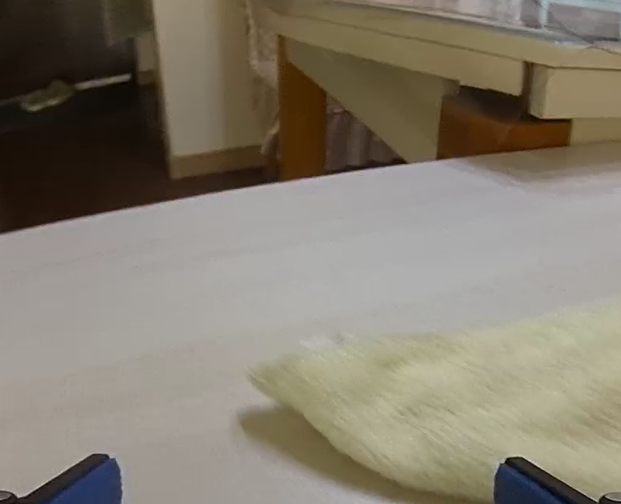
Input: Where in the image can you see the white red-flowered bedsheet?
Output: Not visible
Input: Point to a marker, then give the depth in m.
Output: Marker not found
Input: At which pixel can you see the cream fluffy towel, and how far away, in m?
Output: (541, 396), 0.185m
